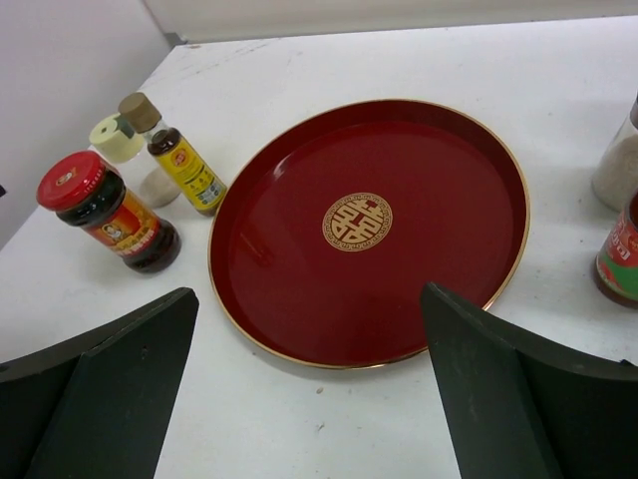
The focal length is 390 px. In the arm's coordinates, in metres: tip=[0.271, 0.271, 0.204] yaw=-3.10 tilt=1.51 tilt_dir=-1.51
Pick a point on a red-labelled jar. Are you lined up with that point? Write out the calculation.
Red-labelled jar: pixel (620, 250)
Where the gripper would land if lowered straight down: (391, 408)
Error right in the image ≈ 0.166 m
Error up in the image ≈ 0.068 m
Image right, in the arm's axes = (cos(yaw), sin(yaw)) = (cos(-3.10), sin(-3.10)) = (-0.999, -0.042)
Image up, in the arm's axes = (-sin(yaw), cos(yaw)) = (0.042, -0.999)
Move = error right × image right + error up × image up = 0.166 × (-0.999, -0.042) + 0.068 × (0.042, -0.999) = (-0.163, -0.075) m
Target = tip + move = (0.271, 0.271) + (-0.163, -0.075) = (0.108, 0.196) m
Distance to move = √((-0.163)² + (-0.075)²) = 0.179 m
Lined up (within 0.02 m)? 0.179 ≥ 0.02, so no
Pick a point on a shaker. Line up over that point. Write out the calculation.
Shaker: pixel (618, 165)
Where the gripper would land if lowered straight down: (391, 408)
Error right in the image ≈ 0.200 m
Error up in the image ≈ 0.148 m
Image right, in the arm's axes = (cos(yaw), sin(yaw)) = (cos(-3.10), sin(-3.10)) = (-0.999, -0.042)
Image up, in the arm's axes = (-sin(yaw), cos(yaw)) = (0.042, -0.999)
Move = error right × image right + error up × image up = 0.200 × (-0.999, -0.042) + 0.148 × (0.042, -0.999) = (-0.194, -0.156) m
Target = tip + move = (0.271, 0.271) + (-0.194, -0.156) = (0.077, 0.115) m
Distance to move = √((-0.194)² + (-0.156)²) = 0.249 m
Lined up before moving (within 0.02 m)? 0.249 ≥ 0.02, so no
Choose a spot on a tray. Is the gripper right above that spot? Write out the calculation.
Tray: pixel (439, 180)
Where the gripper would land if lowered straight down: (391, 408)
Error right in the image ≈ 0.074 m
Error up in the image ≈ 0.204 m
Image right, in the arm's axes = (cos(yaw), sin(yaw)) = (cos(-3.10), sin(-3.10)) = (-0.999, -0.042)
Image up, in the arm's axes = (-sin(yaw), cos(yaw)) = (0.042, -0.999)
Move = error right × image right + error up × image up = 0.074 × (-0.999, -0.042) + 0.204 × (0.042, -0.999) = (-0.065, -0.207) m
Target = tip + move = (0.271, 0.271) + (-0.065, -0.207) = (0.206, 0.064) m
Distance to move = √((-0.065)² + (-0.207)²) = 0.217 m
Lined up (within 0.02 m)? 0.217 ≥ 0.02, so no
